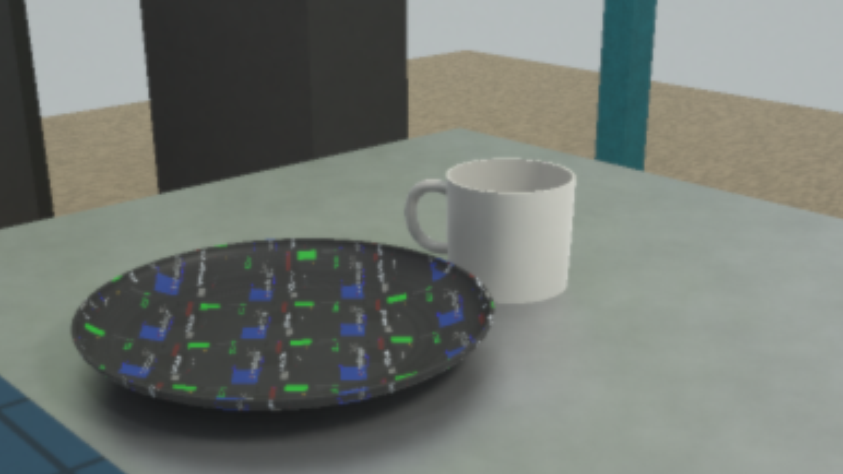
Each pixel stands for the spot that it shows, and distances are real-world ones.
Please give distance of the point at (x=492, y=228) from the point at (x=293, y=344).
16.7 cm
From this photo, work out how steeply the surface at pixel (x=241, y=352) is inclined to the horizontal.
0°
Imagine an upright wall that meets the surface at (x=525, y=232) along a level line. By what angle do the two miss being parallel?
1°
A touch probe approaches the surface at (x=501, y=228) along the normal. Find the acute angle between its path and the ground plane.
1°
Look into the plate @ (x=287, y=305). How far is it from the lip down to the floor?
2.4 cm
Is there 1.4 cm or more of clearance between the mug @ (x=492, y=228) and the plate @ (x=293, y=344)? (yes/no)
no
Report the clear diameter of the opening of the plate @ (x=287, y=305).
27.2 cm
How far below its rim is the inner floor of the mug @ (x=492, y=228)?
7.8 cm
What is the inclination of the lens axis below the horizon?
19°
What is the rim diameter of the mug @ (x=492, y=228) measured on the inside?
9.2 cm
